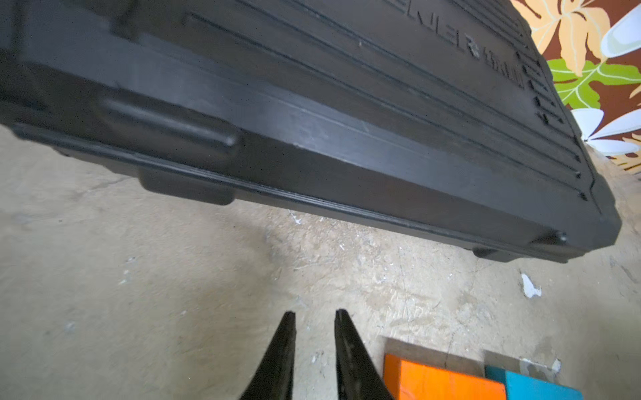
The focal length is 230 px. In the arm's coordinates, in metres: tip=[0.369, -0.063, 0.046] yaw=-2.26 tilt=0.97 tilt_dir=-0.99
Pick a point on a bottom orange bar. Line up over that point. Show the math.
Bottom orange bar: at (415, 381)
Going straight down, the gripper lands at: (292, 320)
Error right in the picture ≈ 0.069 m
Error up in the picture ≈ -0.030 m
Picture right, in the arm's axes = (cos(yaw), sin(yaw)) = (cos(-2.26), sin(-2.26)) = (-0.636, -0.772)
Picture up, in the arm's axes = (-sin(yaw), cos(yaw)) = (0.772, -0.636)
Move = error right · picture right + error up · picture up = 0.069 · (-0.636, -0.772) + (-0.030) · (0.772, -0.636) = (-0.067, -0.034) m
New position = tip + move = (0.369, -0.063) + (-0.067, -0.034) = (0.302, -0.097) m
Length of the move = √((-0.067)² + (-0.034)²) = 0.075 m
Lined up to begin with (within 0.02 m)? 0.075 ≥ 0.02, so no
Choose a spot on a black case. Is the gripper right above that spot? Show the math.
Black case: at (386, 114)
Going straight down, the gripper lands at: (292, 320)
Error right in the picture ≈ 0.013 m
Error up in the picture ≈ 0.075 m
Picture right, in the arm's axes = (cos(yaw), sin(yaw)) = (cos(-2.26), sin(-2.26)) = (-0.636, -0.772)
Picture up, in the arm's axes = (-sin(yaw), cos(yaw)) = (0.772, -0.636)
Move = error right · picture right + error up · picture up = 0.013 · (-0.636, -0.772) + 0.075 · (0.772, -0.636) = (0.050, -0.058) m
New position = tip + move = (0.369, -0.063) + (0.050, -0.058) = (0.419, -0.121) m
Length of the move = √(0.050² + (-0.058)²) = 0.077 m
Lined up (within 0.02 m)? 0.077 ≥ 0.02, so no
